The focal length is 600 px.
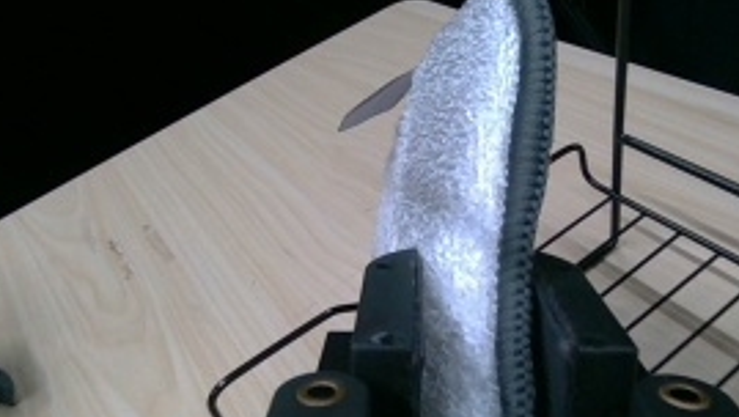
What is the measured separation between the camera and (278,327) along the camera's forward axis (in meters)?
0.304

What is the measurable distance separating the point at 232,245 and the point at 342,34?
0.266 m

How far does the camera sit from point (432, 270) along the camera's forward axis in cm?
9.5

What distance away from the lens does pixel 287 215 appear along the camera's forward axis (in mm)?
373

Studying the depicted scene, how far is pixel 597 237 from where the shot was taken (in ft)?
0.954

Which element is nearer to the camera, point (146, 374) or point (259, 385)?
point (259, 385)

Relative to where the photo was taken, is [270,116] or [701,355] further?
[270,116]

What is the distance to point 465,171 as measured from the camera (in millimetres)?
97

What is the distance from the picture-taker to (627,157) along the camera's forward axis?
12.97 inches

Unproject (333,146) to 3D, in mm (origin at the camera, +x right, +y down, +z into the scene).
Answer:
(-24, -42, 417)

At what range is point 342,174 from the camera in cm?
39.1

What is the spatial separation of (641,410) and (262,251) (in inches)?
11.99

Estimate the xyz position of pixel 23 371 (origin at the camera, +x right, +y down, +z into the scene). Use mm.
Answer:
(-191, 91, 335)

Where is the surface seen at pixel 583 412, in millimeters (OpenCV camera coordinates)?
(26, 25, 70)

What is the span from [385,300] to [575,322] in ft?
0.085

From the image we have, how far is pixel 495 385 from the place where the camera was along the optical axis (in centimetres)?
7.9

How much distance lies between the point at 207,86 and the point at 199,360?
472mm

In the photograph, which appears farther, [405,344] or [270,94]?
[270,94]

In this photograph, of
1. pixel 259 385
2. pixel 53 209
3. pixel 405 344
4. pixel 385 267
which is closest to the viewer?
pixel 405 344

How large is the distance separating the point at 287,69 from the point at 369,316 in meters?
0.475

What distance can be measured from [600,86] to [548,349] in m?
0.348

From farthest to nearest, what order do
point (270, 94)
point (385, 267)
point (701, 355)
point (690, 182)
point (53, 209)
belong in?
point (270, 94) > point (53, 209) > point (690, 182) > point (701, 355) > point (385, 267)

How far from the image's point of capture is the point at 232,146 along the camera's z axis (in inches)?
17.94
